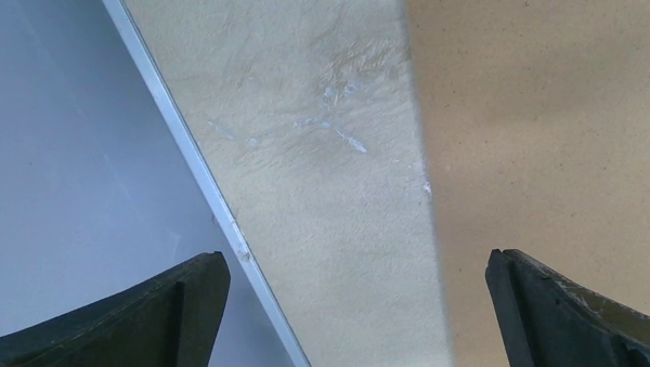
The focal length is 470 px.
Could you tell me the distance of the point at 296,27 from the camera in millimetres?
199

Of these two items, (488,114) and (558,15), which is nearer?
(558,15)

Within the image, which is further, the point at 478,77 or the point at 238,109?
the point at 238,109

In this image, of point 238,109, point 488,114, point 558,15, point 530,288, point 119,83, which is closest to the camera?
point 530,288

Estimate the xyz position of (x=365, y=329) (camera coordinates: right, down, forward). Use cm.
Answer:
(2.4, 8.3, 26.2)

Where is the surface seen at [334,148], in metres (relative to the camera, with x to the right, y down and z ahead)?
(0.005, -0.016, 0.219)

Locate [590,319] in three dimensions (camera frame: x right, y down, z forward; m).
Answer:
(0.050, 0.026, 0.082)

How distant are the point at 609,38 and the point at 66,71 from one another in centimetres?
25.0

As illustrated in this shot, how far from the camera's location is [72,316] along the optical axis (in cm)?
9.8

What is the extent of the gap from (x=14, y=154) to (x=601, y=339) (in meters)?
0.236

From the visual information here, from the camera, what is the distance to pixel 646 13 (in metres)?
0.160

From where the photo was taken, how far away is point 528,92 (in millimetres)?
184

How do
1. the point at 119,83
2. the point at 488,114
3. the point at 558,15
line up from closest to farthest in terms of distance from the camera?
1. the point at 558,15
2. the point at 488,114
3. the point at 119,83

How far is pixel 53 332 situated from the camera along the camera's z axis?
3.47 inches

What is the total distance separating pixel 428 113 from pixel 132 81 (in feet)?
0.538

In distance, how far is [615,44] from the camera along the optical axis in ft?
0.550

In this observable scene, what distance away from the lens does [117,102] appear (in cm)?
26.2

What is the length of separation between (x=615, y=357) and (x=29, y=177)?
23.8cm

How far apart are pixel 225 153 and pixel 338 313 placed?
107 mm

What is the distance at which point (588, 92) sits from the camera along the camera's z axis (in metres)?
0.177

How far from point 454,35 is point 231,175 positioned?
127 mm

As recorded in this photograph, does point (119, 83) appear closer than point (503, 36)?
No

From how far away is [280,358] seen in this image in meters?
0.315
